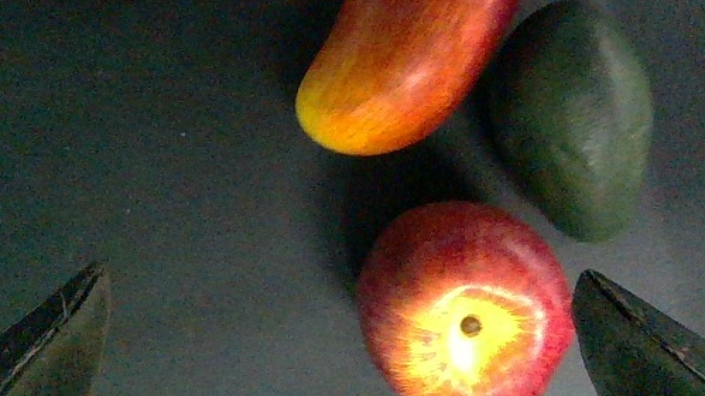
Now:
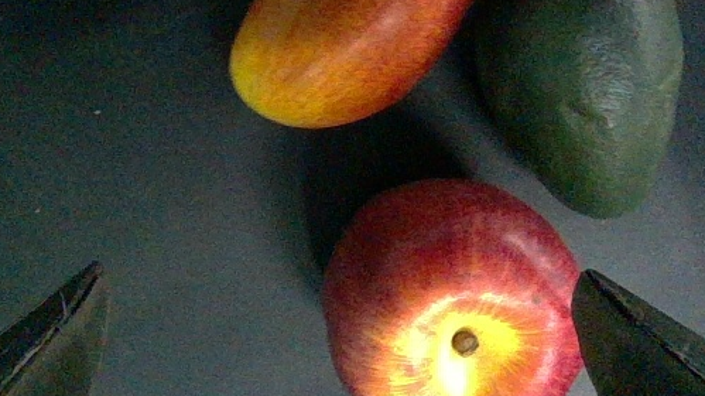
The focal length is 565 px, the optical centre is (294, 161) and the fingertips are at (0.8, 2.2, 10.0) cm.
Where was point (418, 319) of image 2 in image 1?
[435, 301]
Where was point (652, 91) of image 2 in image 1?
[626, 138]
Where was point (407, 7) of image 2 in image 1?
[436, 66]
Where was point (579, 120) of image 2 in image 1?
[567, 159]
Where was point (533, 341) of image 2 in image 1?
[524, 326]
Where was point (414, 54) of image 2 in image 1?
[439, 101]
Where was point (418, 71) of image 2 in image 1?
[442, 114]
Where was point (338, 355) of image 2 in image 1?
[369, 331]
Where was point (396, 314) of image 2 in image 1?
[417, 296]
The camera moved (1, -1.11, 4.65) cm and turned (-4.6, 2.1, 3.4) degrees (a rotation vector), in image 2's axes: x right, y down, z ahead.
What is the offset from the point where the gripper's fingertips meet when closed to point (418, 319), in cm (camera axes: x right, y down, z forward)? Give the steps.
Match in image 1: (435, 301)
Lens distortion: small
Without the rotation = (435, 301) rotated by (4.6, -2.1, -3.4) degrees = (418, 245)
Parallax in y = 245 - 319 = -74 px
Pixels from centre = 245 - 161 = 84 px
Depth = (focal length * move down - pixels from centre * move ahead) / parallax = (565 * (-1.11) - 84 * 4.65) / (-74) = (-627.15 - 390.6) / (-74) = -1017.75 / (-74) = 13.8 cm
Right of the camera = (x - centre x) * depth / focal length = (418 - 294) * 13.8 / 565 = 3.0 cm
Down from the camera = (y - centre y) * depth / focal length = (319 - 161) * 13.8 / 565 = 3.9 cm
Offset = (right, down, depth) - fingertips = (3.0, 3.9, 13.8) - (0.8, 2.2, 10.0) = (2.2, 1.7, 3.8) cm
Is that point where the fingertips would close? no
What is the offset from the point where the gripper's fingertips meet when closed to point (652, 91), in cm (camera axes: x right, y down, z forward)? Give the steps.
Match in image 1: (626, 138)
Lens distortion: small
Without the rotation = (626, 138) rotated by (4.6, -2.1, -3.4) degrees = (598, 74)
Parallax in x = 598 - 652 = -54 px
Pixels from centre = 598 - 294 = 304 px
Depth = (focal length * move right - pixels from centre * move ahead) / parallax = (565 * 1 - 304 * 4.65) / (-54) = (565 - 1413.6) / (-54) = -848.6 / (-54) = 15.7 cm
Right of the camera = (x - centre x) * depth / focal length = (652 - 294) * 15.7 / 565 = 9.9 cm
Down from the camera = (y - centre y) * depth / focal length = (91 - 161) * 15.7 / 565 = -1.9 cm
Offset = (right, down, depth) - fingertips = (9.9, -1.9, 15.7) - (0.8, 2.2, 10.0) = (9.1, -4.1, 5.7) cm
Is that point where the fingertips would close? no
